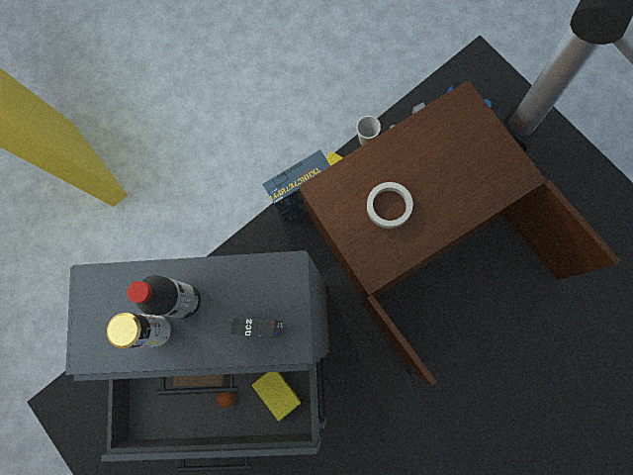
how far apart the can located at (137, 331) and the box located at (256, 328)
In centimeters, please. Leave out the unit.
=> 18
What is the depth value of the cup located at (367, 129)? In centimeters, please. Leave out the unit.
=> 147
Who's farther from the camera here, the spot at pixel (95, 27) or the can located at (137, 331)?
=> spot at pixel (95, 27)
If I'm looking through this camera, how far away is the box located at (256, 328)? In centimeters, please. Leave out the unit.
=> 78
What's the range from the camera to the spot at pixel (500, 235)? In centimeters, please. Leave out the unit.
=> 141
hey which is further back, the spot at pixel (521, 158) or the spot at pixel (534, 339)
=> spot at pixel (534, 339)
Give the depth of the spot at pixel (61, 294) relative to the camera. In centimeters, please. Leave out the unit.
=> 216
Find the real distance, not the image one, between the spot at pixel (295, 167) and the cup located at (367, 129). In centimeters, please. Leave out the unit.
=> 33
